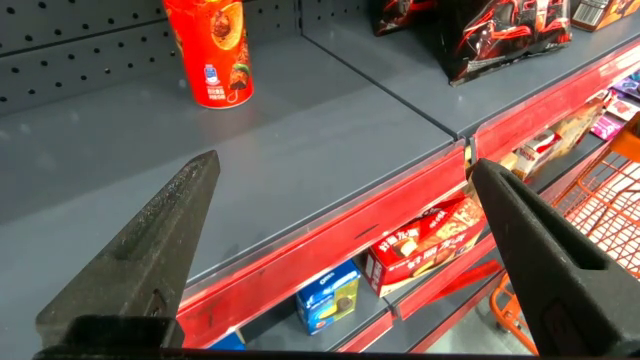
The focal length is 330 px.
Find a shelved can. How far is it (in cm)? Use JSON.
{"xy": [210, 50], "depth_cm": 29.4}
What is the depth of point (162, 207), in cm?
9.5
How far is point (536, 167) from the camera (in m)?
0.766
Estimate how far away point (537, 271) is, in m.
0.088
